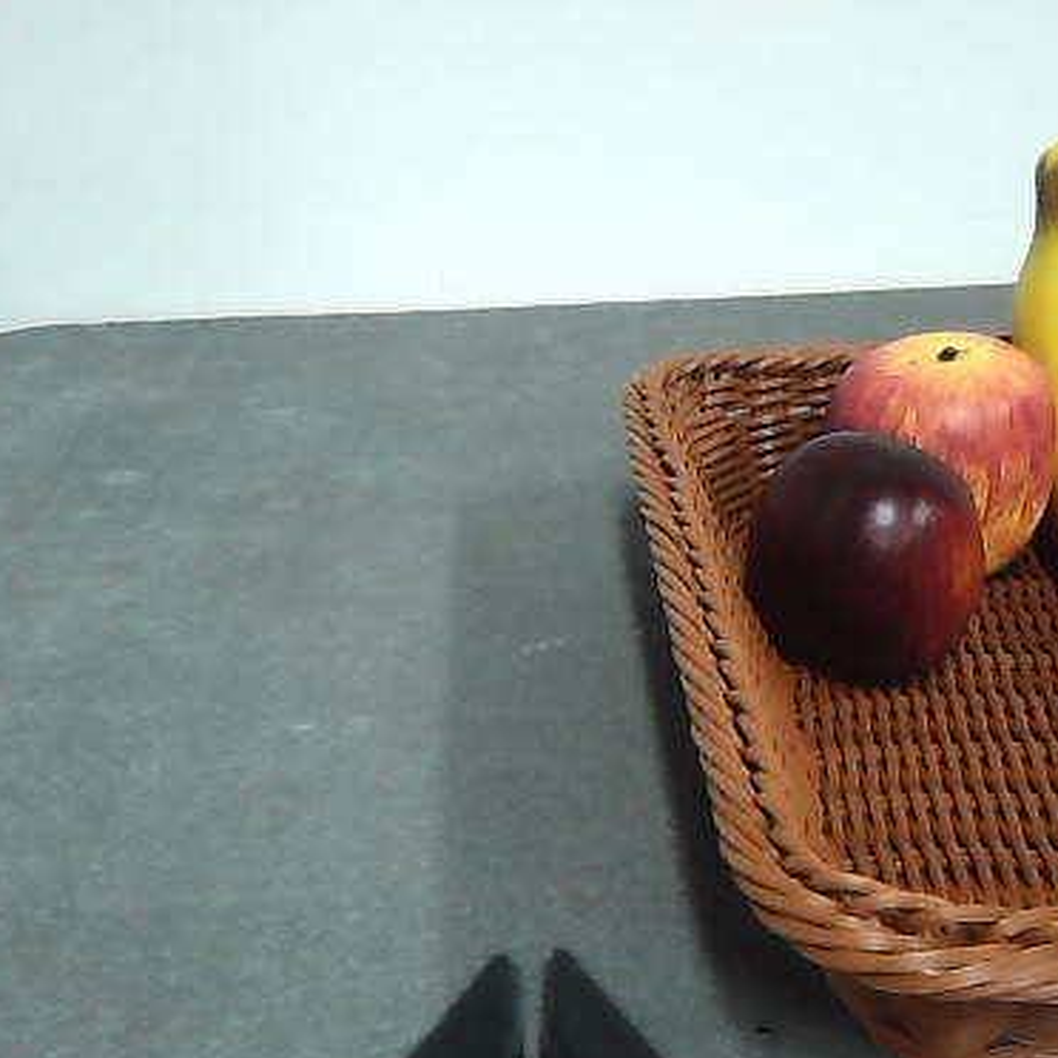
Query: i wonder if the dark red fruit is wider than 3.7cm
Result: yes
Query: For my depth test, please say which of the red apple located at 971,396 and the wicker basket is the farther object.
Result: red apple
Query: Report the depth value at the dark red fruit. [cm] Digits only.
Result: 33.0
